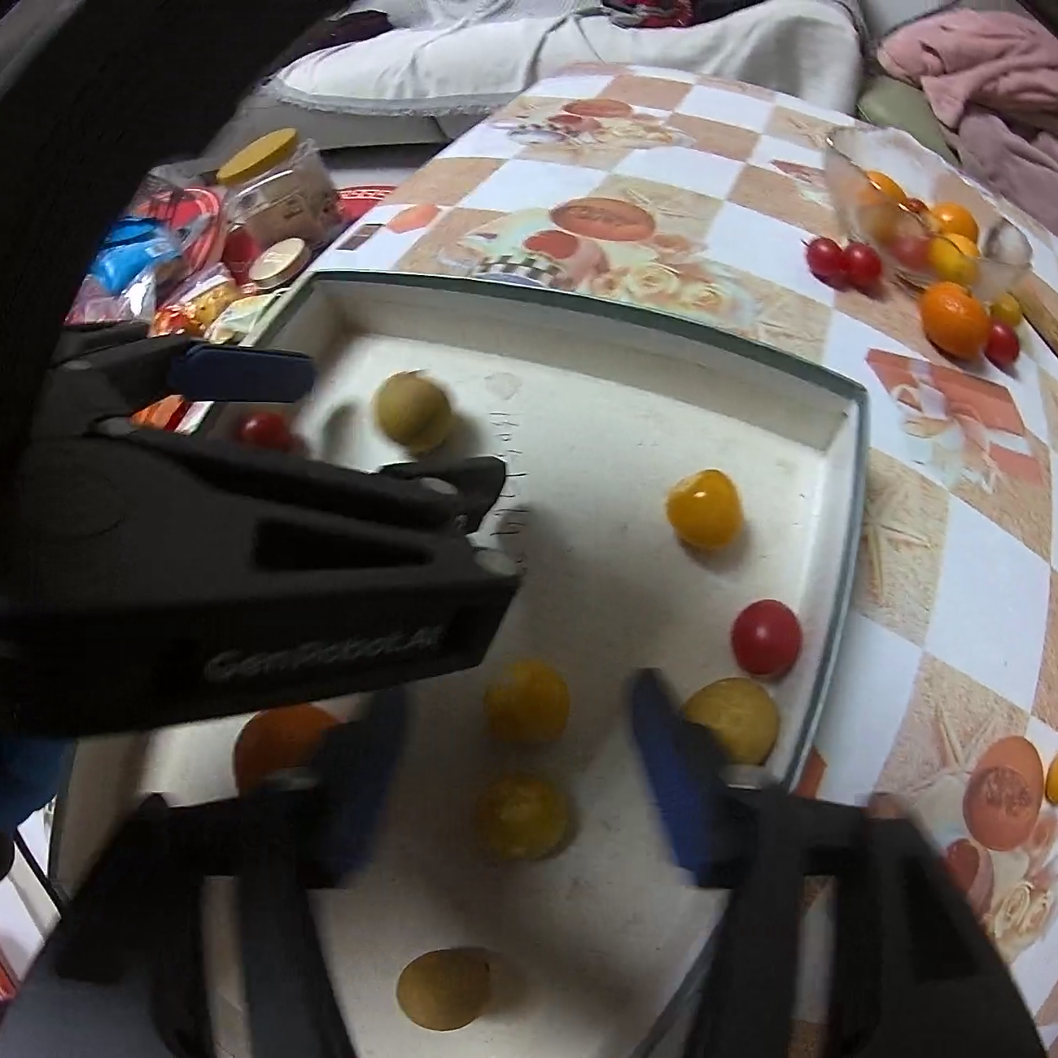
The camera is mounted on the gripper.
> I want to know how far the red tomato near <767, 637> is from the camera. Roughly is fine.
~12 cm
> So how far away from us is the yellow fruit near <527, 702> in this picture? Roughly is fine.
~12 cm
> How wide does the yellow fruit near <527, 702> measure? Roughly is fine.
~2 cm
